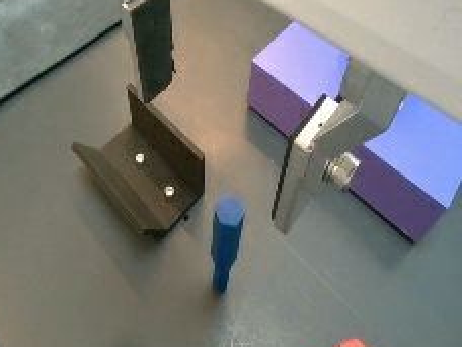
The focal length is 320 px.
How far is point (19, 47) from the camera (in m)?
0.425
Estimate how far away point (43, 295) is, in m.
0.307
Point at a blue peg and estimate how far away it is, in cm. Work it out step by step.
Pixel: (227, 218)
Endpoints: (213, 242), (237, 246)
Apparent size = √((237 − 213)² + (246 − 242)²) = 24 px
Actual size ≈ 1.8 cm
Depth = focal length × actual size ÷ apparent size = 320 × 1.8 ÷ 24 = 24.0 cm
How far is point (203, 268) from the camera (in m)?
0.319
